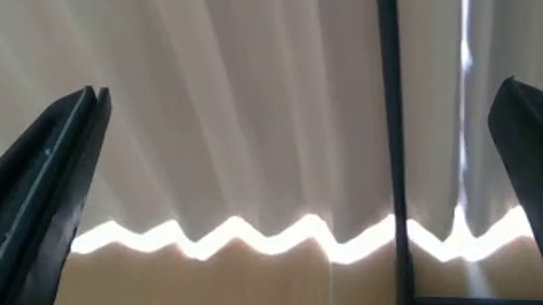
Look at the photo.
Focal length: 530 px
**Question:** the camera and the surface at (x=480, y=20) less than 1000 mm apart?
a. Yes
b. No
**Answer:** a

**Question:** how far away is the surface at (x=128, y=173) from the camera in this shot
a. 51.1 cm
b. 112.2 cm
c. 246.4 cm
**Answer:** b

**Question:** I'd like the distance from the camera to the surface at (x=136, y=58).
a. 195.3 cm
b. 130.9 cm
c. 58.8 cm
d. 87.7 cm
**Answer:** d

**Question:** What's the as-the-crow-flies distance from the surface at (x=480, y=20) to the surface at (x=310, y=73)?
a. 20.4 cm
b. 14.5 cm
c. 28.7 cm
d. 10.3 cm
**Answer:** c

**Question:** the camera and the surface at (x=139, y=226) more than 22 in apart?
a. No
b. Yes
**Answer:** b

